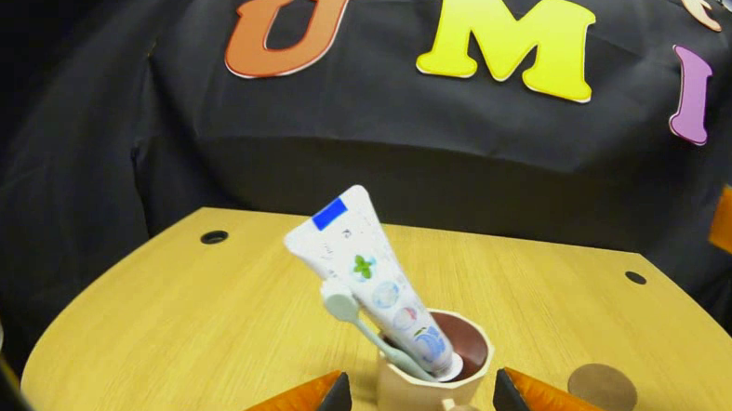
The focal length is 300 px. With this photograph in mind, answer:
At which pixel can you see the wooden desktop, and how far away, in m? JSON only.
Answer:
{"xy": [189, 332], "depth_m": 0.260}

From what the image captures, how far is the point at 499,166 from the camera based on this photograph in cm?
50.5

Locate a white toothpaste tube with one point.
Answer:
(370, 281)

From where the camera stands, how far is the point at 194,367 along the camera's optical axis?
0.697ft

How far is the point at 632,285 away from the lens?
0.370 m

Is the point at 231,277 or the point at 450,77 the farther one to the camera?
the point at 450,77

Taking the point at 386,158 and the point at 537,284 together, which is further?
the point at 386,158

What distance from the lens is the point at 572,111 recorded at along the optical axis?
1.466 ft

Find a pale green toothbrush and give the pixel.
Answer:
(361, 324)

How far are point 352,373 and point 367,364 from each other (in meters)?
0.019

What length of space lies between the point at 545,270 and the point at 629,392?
29.3cm

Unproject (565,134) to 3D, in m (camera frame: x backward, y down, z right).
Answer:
(-0.461, -0.174, 0.361)

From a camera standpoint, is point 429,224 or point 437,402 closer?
point 437,402

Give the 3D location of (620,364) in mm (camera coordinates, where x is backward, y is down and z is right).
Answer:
(-198, 199, 288)

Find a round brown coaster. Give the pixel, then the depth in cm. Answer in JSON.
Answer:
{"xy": [602, 388], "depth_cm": 17.3}

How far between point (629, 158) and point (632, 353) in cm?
45.2

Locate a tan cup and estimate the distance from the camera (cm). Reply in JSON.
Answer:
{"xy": [421, 396], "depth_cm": 13.2}

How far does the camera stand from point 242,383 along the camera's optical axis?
0.670ft

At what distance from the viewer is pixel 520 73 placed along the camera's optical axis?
46.1 cm

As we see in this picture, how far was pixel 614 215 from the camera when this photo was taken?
485 millimetres

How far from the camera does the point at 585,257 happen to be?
48.3 centimetres

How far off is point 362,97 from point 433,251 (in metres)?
0.345
